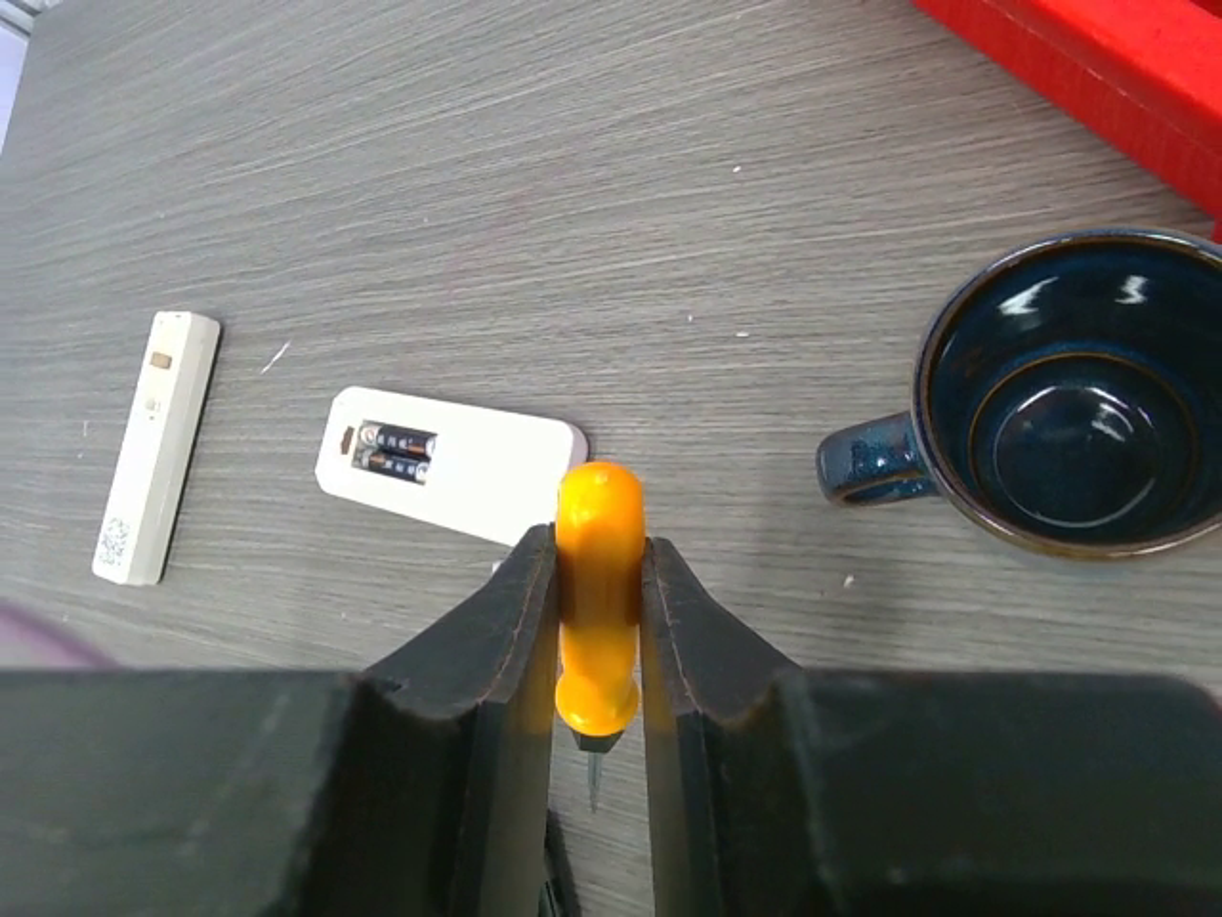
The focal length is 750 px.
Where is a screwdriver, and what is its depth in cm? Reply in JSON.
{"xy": [600, 516], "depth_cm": 12.7}
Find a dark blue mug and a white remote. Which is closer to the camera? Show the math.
Dark blue mug: pixel (1062, 419), depth ≈ 20.0 cm
White remote: pixel (167, 405), depth ≈ 39.7 cm
Comparison: 20.0 < 39.7
Answer: dark blue mug
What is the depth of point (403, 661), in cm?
8.2
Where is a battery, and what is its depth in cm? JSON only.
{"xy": [401, 440], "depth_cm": 30.6}
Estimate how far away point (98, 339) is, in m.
0.49
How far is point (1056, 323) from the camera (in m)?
0.18
